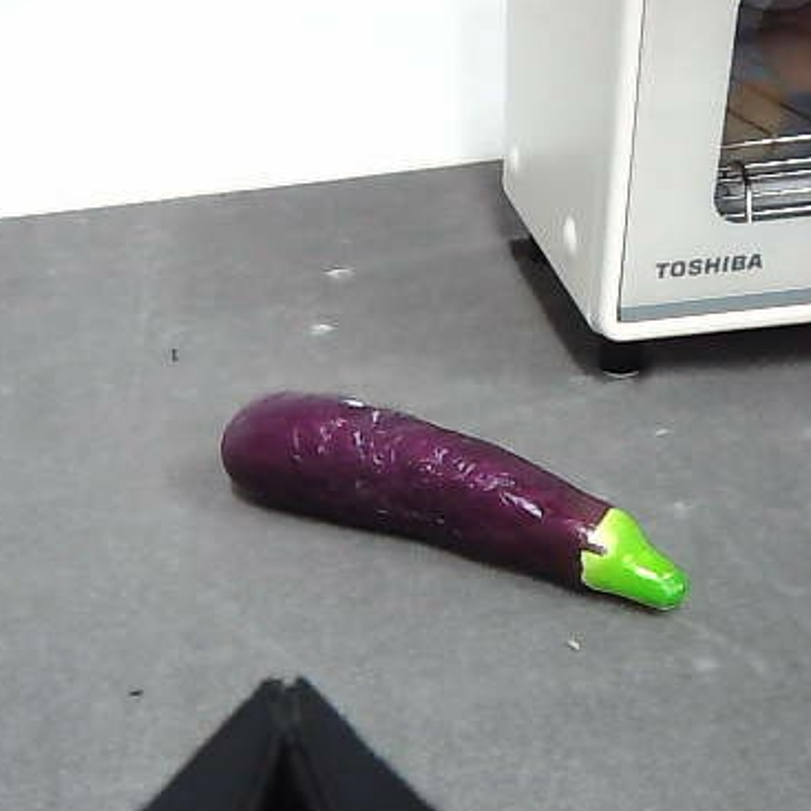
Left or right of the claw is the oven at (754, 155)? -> Right
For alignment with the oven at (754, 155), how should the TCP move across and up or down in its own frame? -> Right: 17.0 cm / up: 6.3 cm
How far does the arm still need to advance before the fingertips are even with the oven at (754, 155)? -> 28.5 cm
